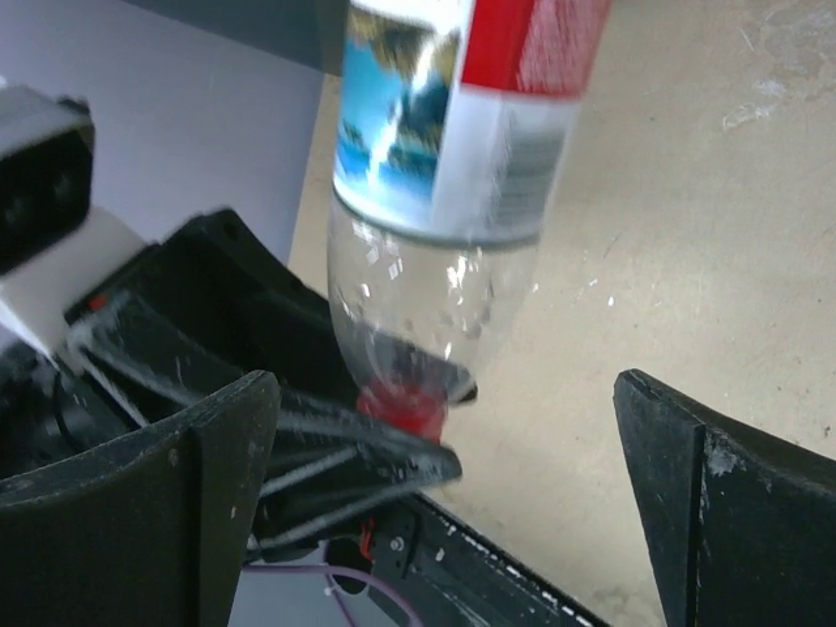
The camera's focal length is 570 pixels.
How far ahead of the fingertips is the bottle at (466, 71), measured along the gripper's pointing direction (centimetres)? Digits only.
3.2
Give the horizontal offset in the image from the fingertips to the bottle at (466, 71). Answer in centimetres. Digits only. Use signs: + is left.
-0.5
